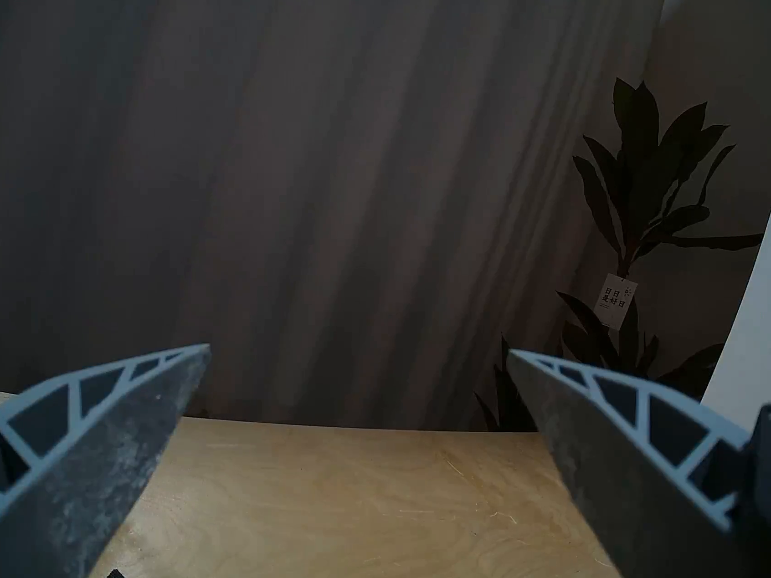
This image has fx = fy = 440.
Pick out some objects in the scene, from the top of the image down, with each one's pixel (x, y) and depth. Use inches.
1. green leafy plant: [631, 195], 38.0 in
2. green leafy plant: [589, 342], 40.3 in
3. green leafy plant: [511, 414], 44.1 in

